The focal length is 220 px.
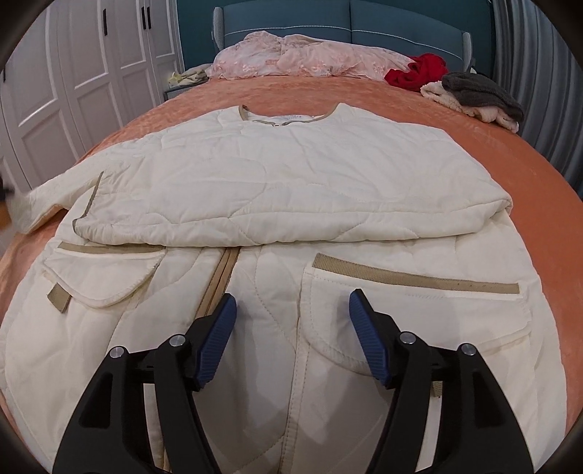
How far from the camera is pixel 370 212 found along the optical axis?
0.145 m

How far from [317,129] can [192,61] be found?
1.938 m

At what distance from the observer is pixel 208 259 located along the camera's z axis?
131 mm

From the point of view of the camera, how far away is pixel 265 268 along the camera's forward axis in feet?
0.406

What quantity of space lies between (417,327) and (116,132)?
31.35 inches

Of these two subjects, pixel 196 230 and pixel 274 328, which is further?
pixel 196 230

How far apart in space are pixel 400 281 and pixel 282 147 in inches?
6.96

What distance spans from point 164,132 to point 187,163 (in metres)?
0.160

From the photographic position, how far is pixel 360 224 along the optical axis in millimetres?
138

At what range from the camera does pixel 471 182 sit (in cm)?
15.8

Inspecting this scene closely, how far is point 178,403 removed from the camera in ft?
0.141

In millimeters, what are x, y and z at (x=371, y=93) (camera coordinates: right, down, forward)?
(268, -472, 594)

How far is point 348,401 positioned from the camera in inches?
3.08

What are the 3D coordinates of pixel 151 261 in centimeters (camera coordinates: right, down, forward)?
(-9.1, 1.6, 12.7)

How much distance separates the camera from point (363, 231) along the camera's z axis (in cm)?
13.5

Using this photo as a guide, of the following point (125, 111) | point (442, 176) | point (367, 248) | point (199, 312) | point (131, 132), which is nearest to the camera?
point (199, 312)

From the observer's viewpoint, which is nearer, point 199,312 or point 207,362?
point 207,362
